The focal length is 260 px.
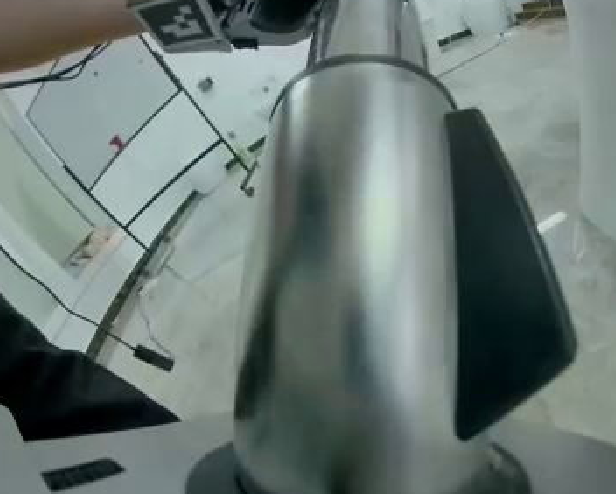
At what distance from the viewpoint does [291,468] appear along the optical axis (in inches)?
2.81

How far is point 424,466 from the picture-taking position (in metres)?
0.06

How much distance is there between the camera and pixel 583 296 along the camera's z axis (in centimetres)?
29.0

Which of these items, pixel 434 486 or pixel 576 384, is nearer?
pixel 434 486

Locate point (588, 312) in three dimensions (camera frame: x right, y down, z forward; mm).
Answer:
(441, 105, 270)

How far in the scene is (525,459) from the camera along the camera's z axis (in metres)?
0.06

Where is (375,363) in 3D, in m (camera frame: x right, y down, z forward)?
(0.018, 0.033, 0.068)

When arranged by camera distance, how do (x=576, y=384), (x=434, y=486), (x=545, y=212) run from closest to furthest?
(x=434, y=486) → (x=576, y=384) → (x=545, y=212)

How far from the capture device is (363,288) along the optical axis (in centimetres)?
9.0

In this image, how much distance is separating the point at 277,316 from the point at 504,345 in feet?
0.28

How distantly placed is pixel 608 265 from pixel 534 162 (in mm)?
392

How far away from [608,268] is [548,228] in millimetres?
152

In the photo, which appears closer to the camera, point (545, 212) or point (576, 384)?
point (576, 384)

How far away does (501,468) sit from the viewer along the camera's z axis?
5.7 cm

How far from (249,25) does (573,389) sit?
0.57 m

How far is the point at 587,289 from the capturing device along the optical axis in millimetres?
291

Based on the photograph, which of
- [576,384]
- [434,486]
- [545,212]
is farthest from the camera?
[545,212]

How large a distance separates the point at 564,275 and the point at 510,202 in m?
0.48

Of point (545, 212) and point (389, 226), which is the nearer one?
point (389, 226)

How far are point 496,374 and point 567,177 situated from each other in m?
0.71

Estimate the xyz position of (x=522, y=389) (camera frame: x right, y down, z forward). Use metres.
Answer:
(0.074, 0.052, 0.067)

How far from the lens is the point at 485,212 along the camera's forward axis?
6.7 centimetres

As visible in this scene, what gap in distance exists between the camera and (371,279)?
9.4 centimetres
